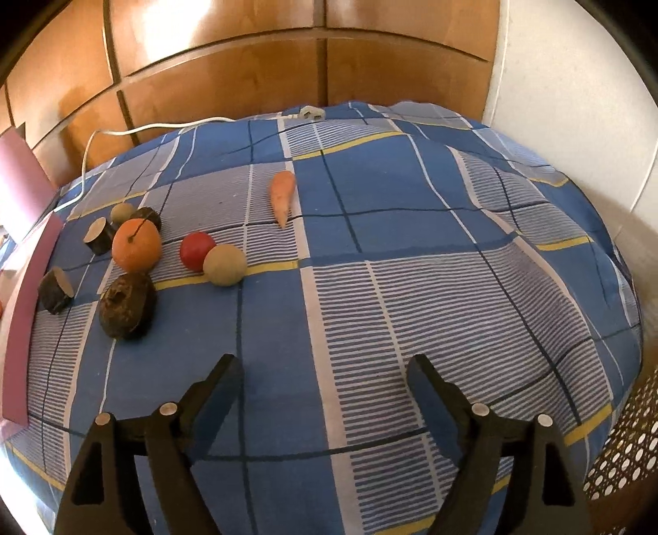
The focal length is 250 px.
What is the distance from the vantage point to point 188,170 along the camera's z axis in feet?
0.820

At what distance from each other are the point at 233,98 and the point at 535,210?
48.8cm

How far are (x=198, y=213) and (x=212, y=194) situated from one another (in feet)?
0.093

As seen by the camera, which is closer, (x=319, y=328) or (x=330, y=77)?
(x=319, y=328)

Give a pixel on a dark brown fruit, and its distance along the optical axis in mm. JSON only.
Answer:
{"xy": [128, 305], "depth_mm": 113}

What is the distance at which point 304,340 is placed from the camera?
0.409ft

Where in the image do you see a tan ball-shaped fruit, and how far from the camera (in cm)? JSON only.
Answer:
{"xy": [225, 264], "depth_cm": 13.7}

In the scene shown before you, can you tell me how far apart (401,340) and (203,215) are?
0.184 metres

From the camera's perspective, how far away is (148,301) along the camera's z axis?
12.4 cm

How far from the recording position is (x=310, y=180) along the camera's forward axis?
22.0cm

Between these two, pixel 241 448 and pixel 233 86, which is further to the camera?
pixel 233 86

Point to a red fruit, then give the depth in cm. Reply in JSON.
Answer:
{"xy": [196, 251], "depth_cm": 14.3}

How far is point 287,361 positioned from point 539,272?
18.0 centimetres

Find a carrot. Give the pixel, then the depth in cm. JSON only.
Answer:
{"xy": [283, 198], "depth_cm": 18.6}

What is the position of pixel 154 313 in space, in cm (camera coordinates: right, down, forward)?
(-10.8, 1.7, 13.5)

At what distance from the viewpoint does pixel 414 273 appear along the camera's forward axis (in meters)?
0.152

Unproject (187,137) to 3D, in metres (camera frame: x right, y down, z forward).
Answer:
(-0.209, -0.231, 0.298)

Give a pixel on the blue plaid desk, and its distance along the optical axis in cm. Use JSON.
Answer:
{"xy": [370, 198], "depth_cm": 20.1}

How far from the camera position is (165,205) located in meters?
0.210

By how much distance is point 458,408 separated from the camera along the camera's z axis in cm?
6.8

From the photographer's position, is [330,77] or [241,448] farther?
[330,77]

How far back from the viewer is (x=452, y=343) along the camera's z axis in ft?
0.398
